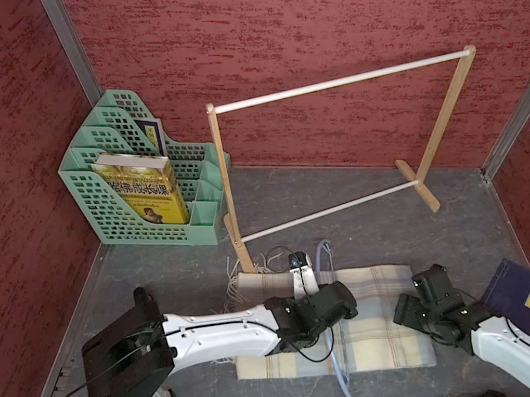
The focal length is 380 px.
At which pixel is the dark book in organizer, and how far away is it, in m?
(153, 127), 1.102 m
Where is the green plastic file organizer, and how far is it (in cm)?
(134, 185), 90.1 cm
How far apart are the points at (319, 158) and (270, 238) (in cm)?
33.8
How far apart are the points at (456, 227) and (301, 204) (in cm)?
45.8
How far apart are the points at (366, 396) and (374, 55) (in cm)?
80.9
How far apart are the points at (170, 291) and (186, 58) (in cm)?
60.2
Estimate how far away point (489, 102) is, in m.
1.078
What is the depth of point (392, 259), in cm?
102.7
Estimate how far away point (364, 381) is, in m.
0.827
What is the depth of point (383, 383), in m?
0.824
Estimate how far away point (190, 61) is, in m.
0.977
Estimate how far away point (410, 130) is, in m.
1.158
